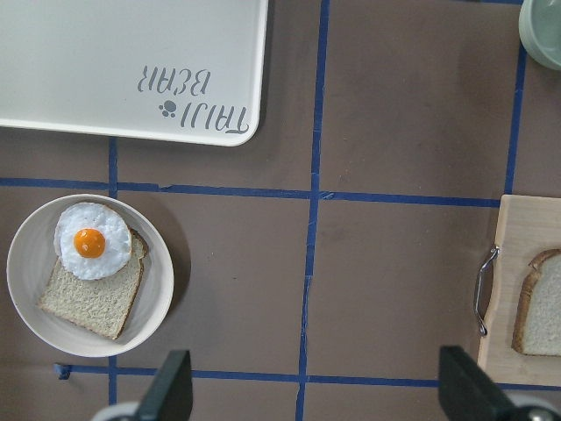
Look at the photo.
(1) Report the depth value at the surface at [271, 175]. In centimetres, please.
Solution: About 49.1 cm
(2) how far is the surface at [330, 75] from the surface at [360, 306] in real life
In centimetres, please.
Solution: About 28.3 cm
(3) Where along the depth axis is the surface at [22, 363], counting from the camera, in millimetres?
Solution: About 523 mm
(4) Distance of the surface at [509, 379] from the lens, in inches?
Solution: About 20.1 in
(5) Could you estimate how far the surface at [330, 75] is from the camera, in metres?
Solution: About 0.475 m
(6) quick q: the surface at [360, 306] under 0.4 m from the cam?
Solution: Nope
